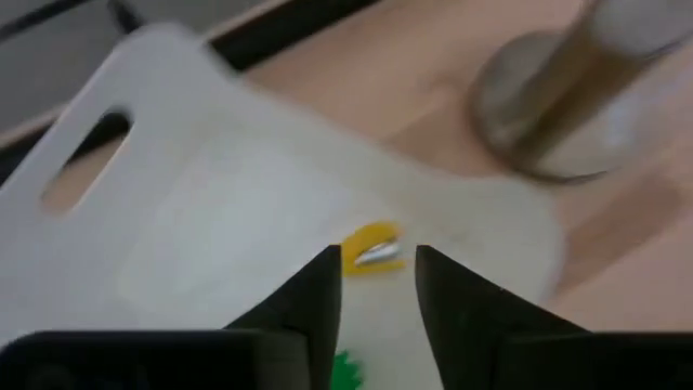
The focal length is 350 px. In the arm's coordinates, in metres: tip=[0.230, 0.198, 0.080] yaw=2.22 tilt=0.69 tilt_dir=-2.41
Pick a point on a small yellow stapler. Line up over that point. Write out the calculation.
Small yellow stapler: at (371, 249)
Going straight down, the gripper lands at: (378, 286)
Error right in the picture ≈ -0.003 m
Error up in the picture ≈ 0.020 m
Picture right, in the arm's axes = (cos(yaw), sin(yaw)) = (cos(2.22), sin(2.22)) = (-0.605, 0.797)
Picture up, in the arm's axes = (-sin(yaw), cos(yaw)) = (-0.797, -0.605)
Move = error right · picture right + error up · picture up = -0.003 · (-0.605, 0.797) + 0.020 · (-0.797, -0.605) = (-0.014, -0.014) m
Target = tip + move = (0.230, 0.198) + (-0.014, -0.014) = (0.216, 0.184) m
Length of the move = √((-0.014)² + (-0.014)²) = 0.01980 m
Lined up before the move (within 0.02 m)? 0.01980 < 0.02, so yes
